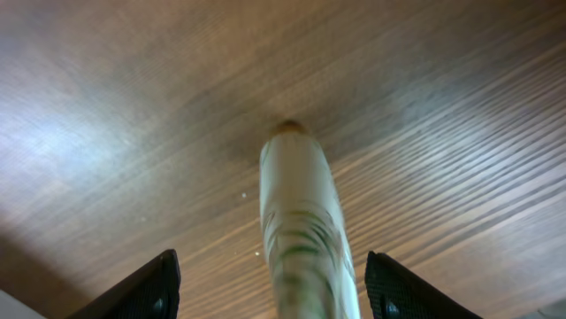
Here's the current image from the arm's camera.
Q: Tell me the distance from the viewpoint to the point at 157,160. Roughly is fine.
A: 10 inches
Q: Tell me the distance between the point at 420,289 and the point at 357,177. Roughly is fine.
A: 8 inches
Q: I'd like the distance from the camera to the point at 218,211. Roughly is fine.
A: 11 inches
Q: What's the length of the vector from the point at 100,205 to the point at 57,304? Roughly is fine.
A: 6 inches
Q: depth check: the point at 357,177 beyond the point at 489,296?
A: no
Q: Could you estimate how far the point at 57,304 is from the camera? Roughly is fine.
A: 12 inches
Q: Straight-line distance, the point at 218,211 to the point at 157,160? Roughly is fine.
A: 3 inches
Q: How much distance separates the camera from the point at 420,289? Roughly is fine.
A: 3 inches
